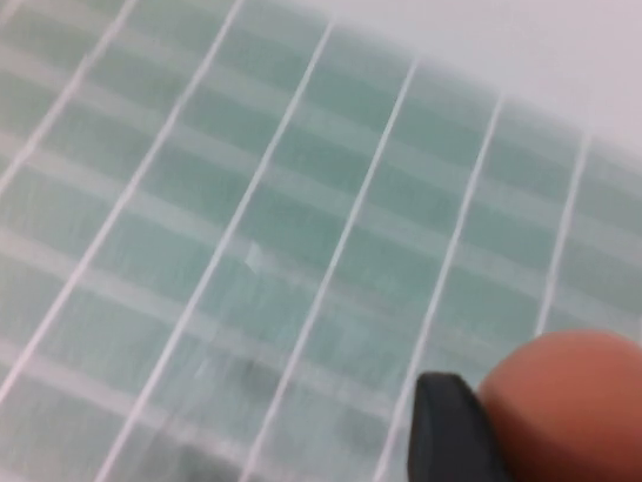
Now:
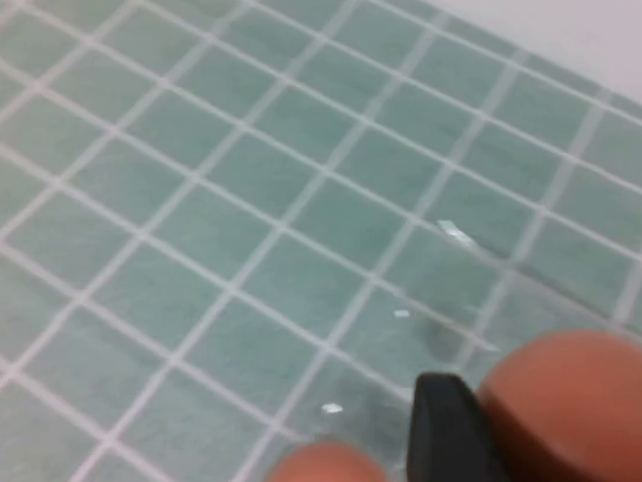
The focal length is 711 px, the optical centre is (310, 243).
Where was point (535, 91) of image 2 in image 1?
[342, 84]
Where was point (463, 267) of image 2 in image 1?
[287, 289]
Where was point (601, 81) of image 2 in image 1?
[405, 68]
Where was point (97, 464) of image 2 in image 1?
out of view
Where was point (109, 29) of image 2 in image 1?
out of view
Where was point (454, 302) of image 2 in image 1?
[280, 330]
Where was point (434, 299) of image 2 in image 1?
[259, 330]
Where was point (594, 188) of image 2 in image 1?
[407, 185]
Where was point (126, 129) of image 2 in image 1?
out of view
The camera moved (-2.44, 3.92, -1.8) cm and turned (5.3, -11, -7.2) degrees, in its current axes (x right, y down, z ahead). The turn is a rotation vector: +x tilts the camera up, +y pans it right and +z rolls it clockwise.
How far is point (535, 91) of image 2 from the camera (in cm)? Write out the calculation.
In image 1: (342, 84)
Lens distortion: small
With the camera's turn undone = (342, 84) rotated by (-5.3, 11, 7.2) degrees = (496, 162)
Shift in y = 162 - 91 = 71 px
Pixels from centre = 162 - 243 = -81 px
Depth = (focal length * move down - pixels from centre * move ahead) / shift = (711 * 3.92 - (-81) * (-1.8)) / 71 = (2787.12 - 145.8) / 71 = 2641.32 / 71 = 37.2 cm
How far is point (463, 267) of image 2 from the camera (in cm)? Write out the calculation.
In image 1: (287, 289)
Lens distortion: small
With the camera's turn undone = (287, 289) rotated by (-5.3, 11, 7.2) degrees = (415, 362)
Shift in y = 362 - 267 = 95 px
Pixels from centre = 362 - 243 = 119 px
Depth = (focal length * move down - pixels from centre * move ahead) / shift = (711 * 3.92 - 119 * (-1.8)) / 95 = (2787.12 - (-214.2)) / 95 = 3001.32 / 95 = 31.6 cm
